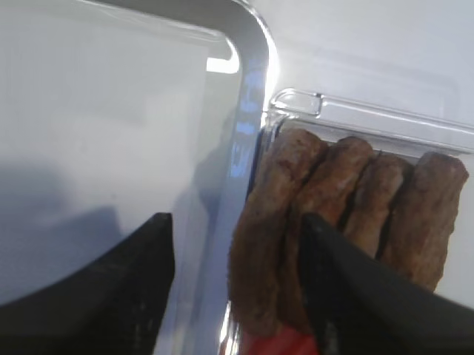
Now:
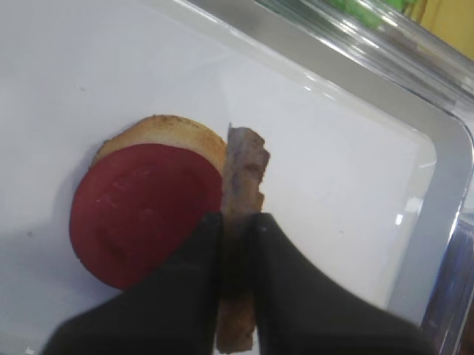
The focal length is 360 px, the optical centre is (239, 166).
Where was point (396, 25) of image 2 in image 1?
out of view
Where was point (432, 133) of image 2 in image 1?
[219, 20]
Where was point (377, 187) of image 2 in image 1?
[153, 119]
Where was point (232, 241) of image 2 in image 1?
moved
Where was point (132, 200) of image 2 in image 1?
out of view
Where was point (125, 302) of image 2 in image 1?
on the gripper
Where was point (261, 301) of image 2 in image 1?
on the gripper
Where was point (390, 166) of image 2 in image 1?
[168, 84]
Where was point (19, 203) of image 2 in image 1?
out of view
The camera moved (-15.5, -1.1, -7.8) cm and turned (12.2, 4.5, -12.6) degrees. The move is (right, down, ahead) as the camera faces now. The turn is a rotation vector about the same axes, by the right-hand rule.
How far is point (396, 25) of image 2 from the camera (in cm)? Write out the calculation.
In image 1: out of view, so can't triangulate
Estimated depth: about 19.9 cm
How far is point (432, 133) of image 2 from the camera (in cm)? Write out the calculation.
In image 1: (219, 20)
Lens distortion: small
Without the rotation = (219, 20) rotated by (-12.2, -4.5, 12.6) degrees = (215, 99)
Disparity in x = 215 - 432 = -217 px
Pixels from centre = 215 - 239 = -24 px
Depth = (focal length * move right - pixels from centre * move ahead) / disparity = (360 * (-15.5) - (-24) * (-7.8)) / (-217) = (-5580 - 187.2) / (-217) = -5767.2 / (-217) = 26.6 cm
